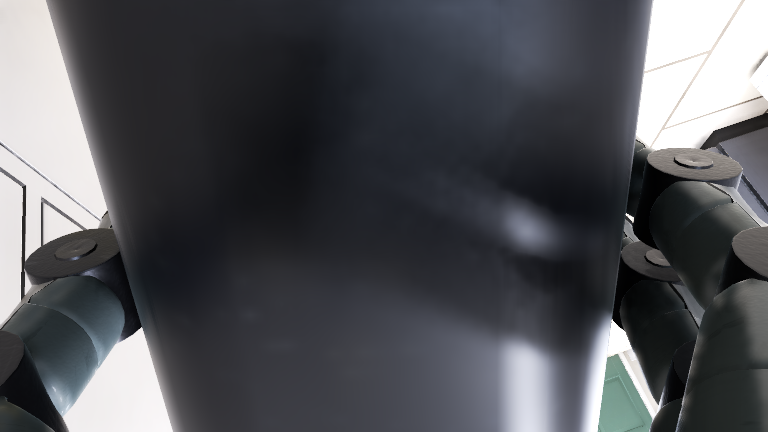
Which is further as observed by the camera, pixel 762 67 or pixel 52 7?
pixel 762 67

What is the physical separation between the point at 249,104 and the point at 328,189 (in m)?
0.016

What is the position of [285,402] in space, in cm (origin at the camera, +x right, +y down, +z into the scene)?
(-1.8, 3.4, 9.4)

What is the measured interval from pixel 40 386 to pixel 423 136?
0.226ft

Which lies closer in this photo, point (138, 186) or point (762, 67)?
point (138, 186)

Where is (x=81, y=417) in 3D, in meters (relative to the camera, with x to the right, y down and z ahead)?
(-0.198, 0.132, 0.341)

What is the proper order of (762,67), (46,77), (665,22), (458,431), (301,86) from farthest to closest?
(762,67) → (665,22) → (46,77) → (458,431) → (301,86)

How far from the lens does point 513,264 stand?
8.1cm

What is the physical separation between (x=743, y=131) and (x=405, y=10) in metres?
1.977

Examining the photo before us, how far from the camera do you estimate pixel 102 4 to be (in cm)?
6.6

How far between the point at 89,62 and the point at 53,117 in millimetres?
433

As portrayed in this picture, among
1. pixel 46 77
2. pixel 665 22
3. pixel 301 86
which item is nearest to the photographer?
pixel 301 86

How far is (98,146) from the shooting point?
81 mm

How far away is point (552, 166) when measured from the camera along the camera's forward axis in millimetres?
75

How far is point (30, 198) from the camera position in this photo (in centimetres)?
36.4

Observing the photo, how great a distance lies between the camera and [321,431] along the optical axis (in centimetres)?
9.7

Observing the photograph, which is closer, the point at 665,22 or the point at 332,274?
the point at 332,274

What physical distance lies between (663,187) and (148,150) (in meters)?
0.089

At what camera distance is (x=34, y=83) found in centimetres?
41.9

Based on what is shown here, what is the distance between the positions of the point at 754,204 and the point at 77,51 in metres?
1.849

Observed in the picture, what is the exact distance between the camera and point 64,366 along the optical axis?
84 mm

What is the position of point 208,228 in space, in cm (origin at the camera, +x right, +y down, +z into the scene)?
(-2.6, 0.2, 7.8)

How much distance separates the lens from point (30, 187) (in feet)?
1.207
